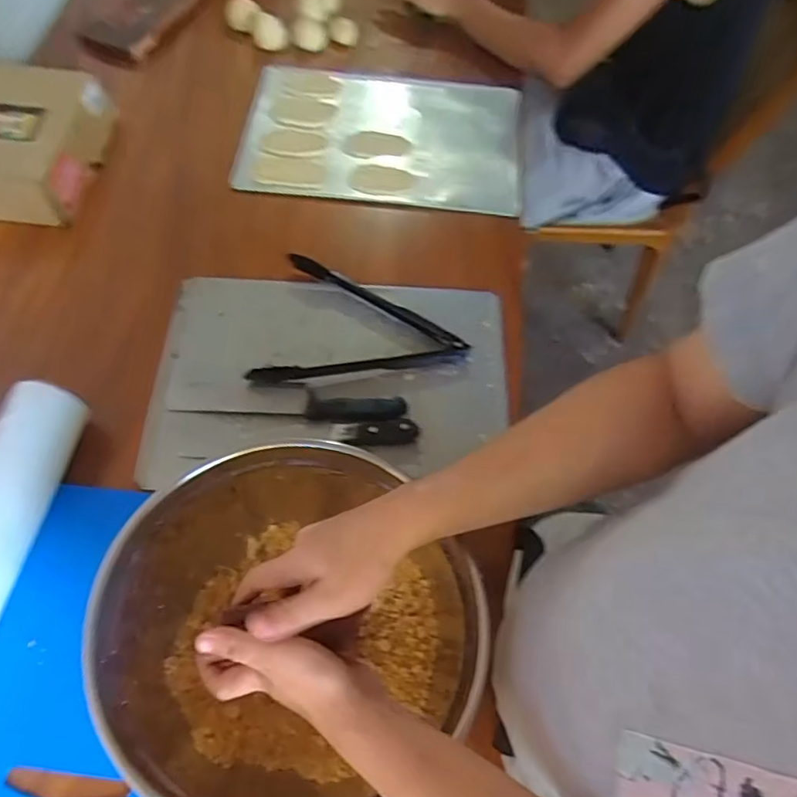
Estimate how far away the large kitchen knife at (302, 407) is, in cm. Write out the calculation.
Edge pixels: (170, 398), (409, 411)
Actual size across the line of sight ≈ 30.5 cm
Size in pixels = √((409 - 170)² + (411 - 398)²) = 239 px
Focal length ≈ 550 px
Distance = focal length × actual size / size in pixels = 550 × 30.5 / 239 = 70.2 cm
